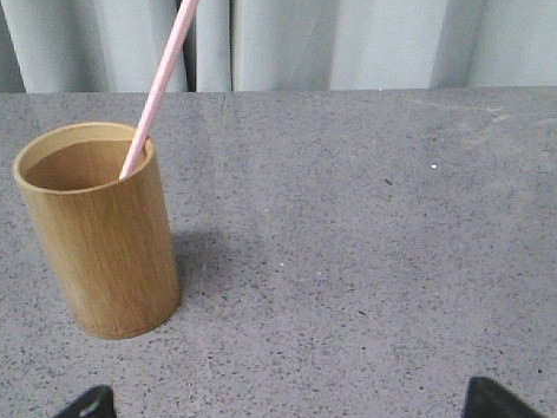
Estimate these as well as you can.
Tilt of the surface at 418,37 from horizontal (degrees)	89°
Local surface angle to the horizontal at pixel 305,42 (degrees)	89°
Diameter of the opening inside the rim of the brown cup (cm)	7 centimeters
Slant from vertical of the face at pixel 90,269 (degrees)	2°
